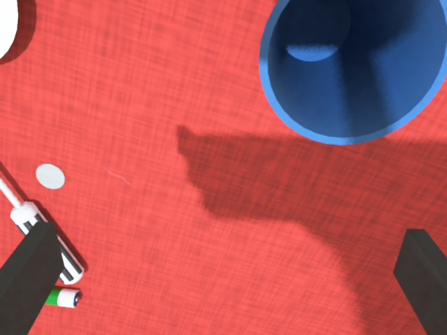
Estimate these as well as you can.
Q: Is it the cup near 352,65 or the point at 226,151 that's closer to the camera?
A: The cup near 352,65.
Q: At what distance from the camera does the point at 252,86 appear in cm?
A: About 22 centimetres.
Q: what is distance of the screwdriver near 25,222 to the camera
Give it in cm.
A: About 26 centimetres.
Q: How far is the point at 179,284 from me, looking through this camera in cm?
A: About 31 centimetres.
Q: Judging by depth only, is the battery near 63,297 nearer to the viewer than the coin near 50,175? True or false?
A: False.
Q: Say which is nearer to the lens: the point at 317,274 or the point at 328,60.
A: The point at 328,60.
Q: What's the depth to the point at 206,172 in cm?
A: About 26 centimetres.
